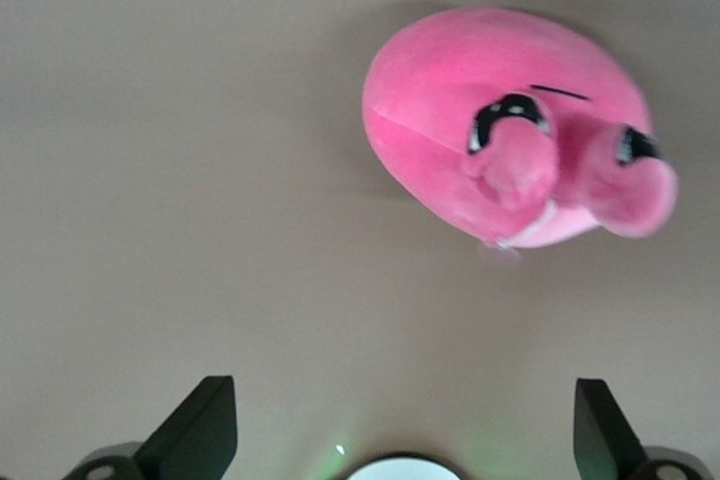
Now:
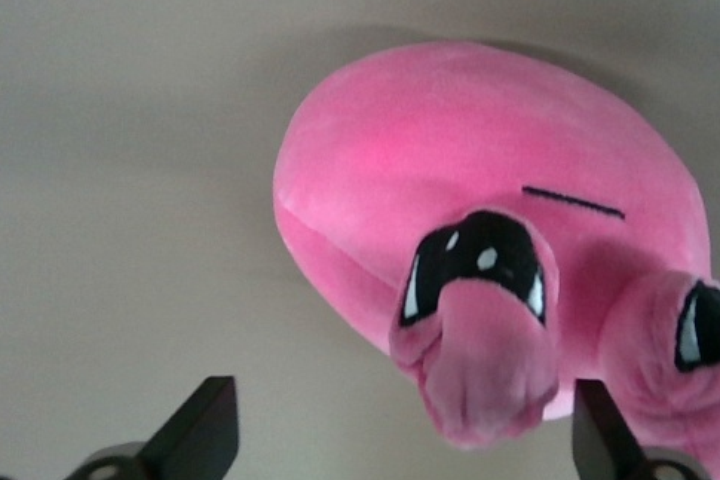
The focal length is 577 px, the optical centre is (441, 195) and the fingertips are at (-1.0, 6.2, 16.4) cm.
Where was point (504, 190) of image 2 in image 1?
[519, 87]
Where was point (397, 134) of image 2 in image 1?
[453, 60]
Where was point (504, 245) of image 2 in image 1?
[525, 104]
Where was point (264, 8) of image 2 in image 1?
out of view
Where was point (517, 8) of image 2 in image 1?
out of view
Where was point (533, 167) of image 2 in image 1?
[535, 73]
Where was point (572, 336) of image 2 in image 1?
[565, 169]
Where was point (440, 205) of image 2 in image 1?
[483, 98]
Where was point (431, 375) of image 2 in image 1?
[493, 175]
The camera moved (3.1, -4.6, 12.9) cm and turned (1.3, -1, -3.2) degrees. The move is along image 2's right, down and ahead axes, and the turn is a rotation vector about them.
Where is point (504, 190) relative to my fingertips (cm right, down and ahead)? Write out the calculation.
In image 1: (519, 87)
Lens distortion: small
Corrected for the turn = (519, 87) rotated by (-1.3, 1, 3.2) degrees = (534, 105)
Shift in y = 105 - 190 = -85 px
Pixels from centre = 105 - 195 = -90 px
Depth = (focal length × move down - pixels from centre × move ahead) / shift = (577 × (-4.6) - (-90) × 12.9) / (-85) = (-2654.2 - (-1161)) / (-85) = -1493.2 / (-85) = 17.6 cm
Right of the camera = (x - centre x) × depth / focal length = (504 - 441) × 17.6 / 577 = 1.9 cm
Down from the camera = (y - centre y) × depth / focal length = (190 - 195) × 17.6 / 577 = -0.2 cm
Offset = (right, down, depth) - fingertips = (1.9, -0.2, 17.6) - (-1.0, 6.2, 16.4) = (2.9, -6.4, 1.2) cm
Between the fingers? no
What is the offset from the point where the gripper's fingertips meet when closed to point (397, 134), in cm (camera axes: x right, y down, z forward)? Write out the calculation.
In image 1: (453, 60)
Lens distortion: small
Corrected for the turn = (453, 60) rotated by (-1.3, 1, 3.2) degrees = (470, 75)
Shift in x = 470 - 397 = 73 px
Pixels from centre = 470 - 441 = 29 px
Depth = (focal length × move right - pixels from centre × move ahead) / shift = (577 × 3.1 - 29 × 12.9) / 73 = (1788.7 - 374.1) / 73 = 1414.6 / 73 = 19.4 cm
Right of the camera = (x - centre x) × depth / focal length = (397 - 441) × 19.4 / 577 = -1.5 cm
Down from the camera = (y - centre y) × depth / focal length = (134 - 195) × 19.4 / 577 = -2.1 cm
Offset = (right, down, depth) - fingertips = (-1.5, -2.1, 19.4) - (-1.0, 6.2, 16.4) = (-0.5, -8.3, 3.0) cm
Between the fingers? no
